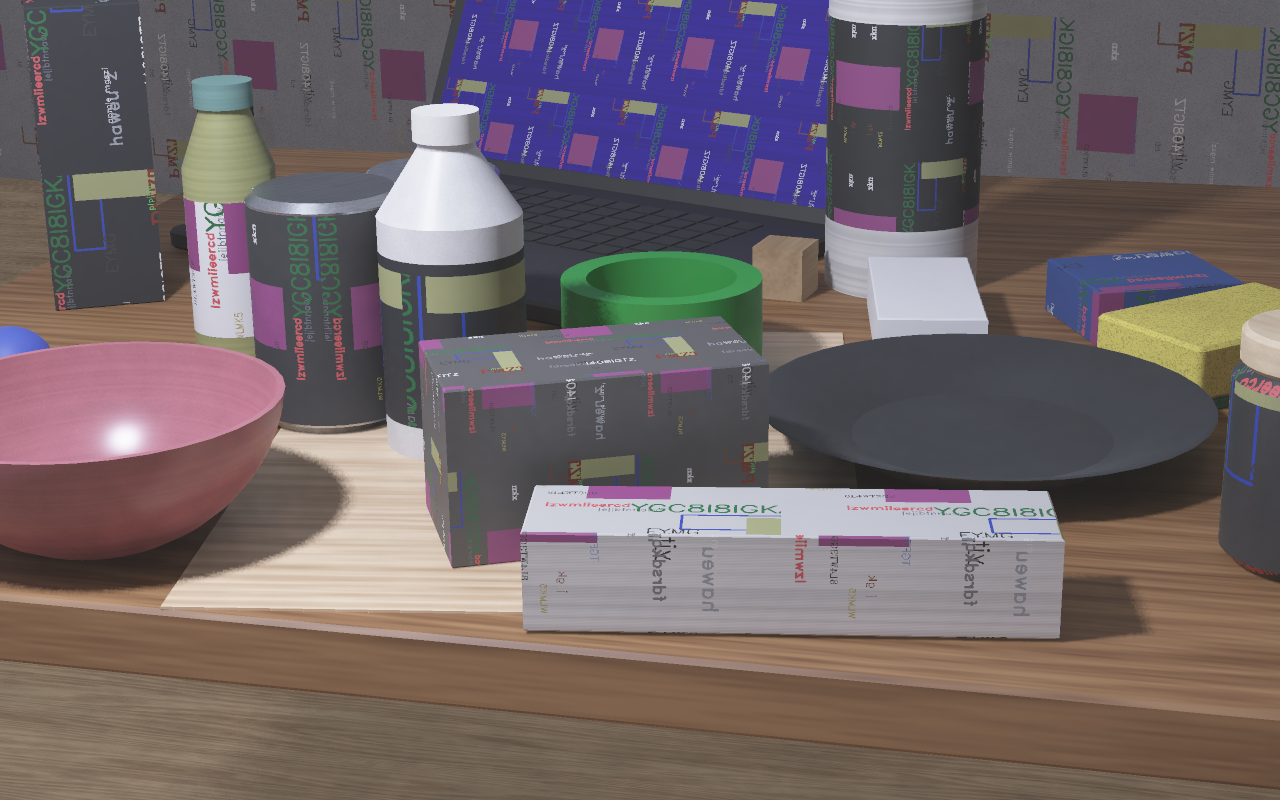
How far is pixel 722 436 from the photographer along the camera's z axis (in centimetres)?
84.0

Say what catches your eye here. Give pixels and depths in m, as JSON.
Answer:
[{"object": "bottle", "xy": [218, 208], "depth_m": 1.062}]

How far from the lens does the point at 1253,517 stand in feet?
2.64

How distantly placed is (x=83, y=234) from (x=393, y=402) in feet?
1.04

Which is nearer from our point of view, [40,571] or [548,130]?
[40,571]

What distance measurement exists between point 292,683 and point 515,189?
658 millimetres

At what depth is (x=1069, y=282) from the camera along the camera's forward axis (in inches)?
44.43

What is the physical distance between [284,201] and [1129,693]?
1.460 feet

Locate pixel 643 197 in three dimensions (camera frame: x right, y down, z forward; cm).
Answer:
(0.2, -13.3, 138.0)

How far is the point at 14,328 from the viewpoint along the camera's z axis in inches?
39.69

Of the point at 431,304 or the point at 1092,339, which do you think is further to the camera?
the point at 1092,339

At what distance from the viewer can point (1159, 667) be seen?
2.434 feet

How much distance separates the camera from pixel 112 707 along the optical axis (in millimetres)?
2314

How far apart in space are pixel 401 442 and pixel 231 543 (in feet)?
0.39

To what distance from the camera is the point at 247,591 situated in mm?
812

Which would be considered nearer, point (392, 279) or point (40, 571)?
point (40, 571)

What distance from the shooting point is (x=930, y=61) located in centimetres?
114.4

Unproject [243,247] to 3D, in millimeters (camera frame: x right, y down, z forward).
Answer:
(-202, -78, 1070)
